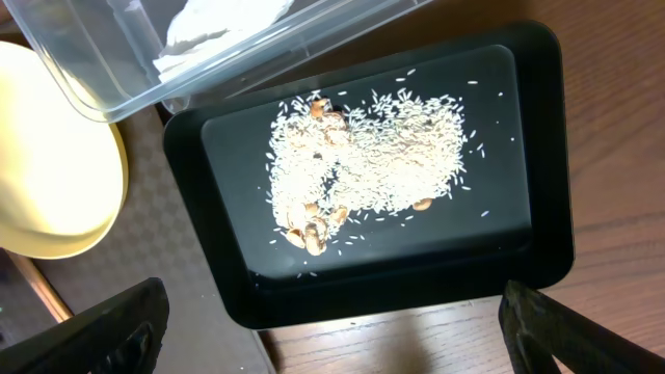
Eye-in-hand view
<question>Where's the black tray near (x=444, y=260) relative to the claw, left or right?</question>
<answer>I'm going with right.</answer>
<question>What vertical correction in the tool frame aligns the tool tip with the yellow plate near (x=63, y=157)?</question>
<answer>The gripper should go 3.0cm down.</answer>
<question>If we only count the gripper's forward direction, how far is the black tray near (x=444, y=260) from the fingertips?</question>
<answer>Still 16.7cm.</answer>
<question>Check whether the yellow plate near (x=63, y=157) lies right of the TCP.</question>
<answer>No</answer>
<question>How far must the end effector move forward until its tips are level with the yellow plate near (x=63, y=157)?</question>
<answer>20.9cm.</answer>
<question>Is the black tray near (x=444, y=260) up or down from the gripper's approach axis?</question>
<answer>Shift down.</answer>
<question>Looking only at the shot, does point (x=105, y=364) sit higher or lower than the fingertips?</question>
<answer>In the shot, point (x=105, y=364) appears lower than the fingertips.</answer>
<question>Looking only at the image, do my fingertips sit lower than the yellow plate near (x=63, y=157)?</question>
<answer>Yes.</answer>
